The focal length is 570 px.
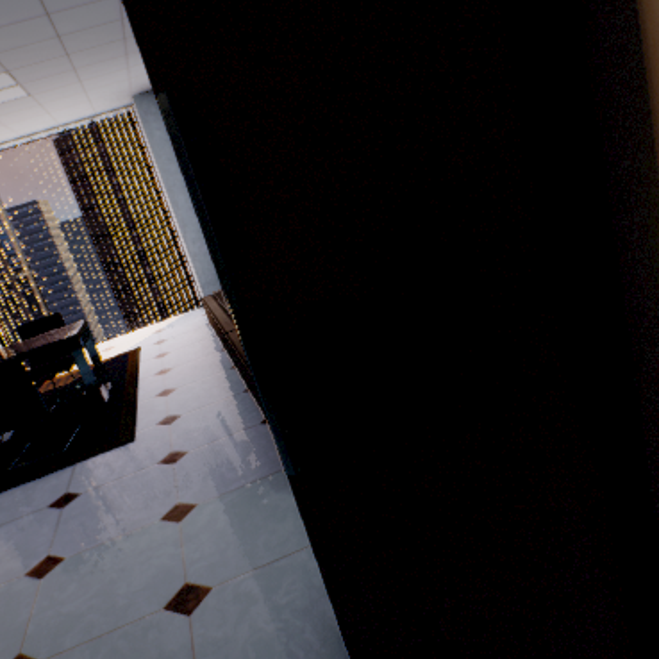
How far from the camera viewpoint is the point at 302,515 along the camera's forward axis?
5.45 ft

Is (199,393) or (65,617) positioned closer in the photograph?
(65,617)

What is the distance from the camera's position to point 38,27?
3877mm

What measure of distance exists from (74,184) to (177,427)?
61709 millimetres

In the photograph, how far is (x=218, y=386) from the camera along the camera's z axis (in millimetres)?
4932

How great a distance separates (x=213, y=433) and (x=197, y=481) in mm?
649

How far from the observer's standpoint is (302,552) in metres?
2.49

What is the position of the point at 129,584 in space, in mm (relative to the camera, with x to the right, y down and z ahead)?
(-953, 1201, 2582)

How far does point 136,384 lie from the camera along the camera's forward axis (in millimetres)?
5662

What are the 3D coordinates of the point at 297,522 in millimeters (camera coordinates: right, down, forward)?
(-173, 928, 2718)

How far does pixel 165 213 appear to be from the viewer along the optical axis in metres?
8.36

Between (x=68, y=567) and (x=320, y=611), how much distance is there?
1521 millimetres

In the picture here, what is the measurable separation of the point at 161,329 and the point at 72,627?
594cm

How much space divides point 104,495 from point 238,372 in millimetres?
1867

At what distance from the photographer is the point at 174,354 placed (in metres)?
6.45

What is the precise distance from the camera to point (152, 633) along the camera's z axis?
224cm

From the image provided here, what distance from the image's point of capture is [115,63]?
5.39 meters

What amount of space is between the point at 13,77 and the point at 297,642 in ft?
16.5

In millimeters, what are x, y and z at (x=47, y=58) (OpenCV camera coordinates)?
(-2359, -2236, 4558)
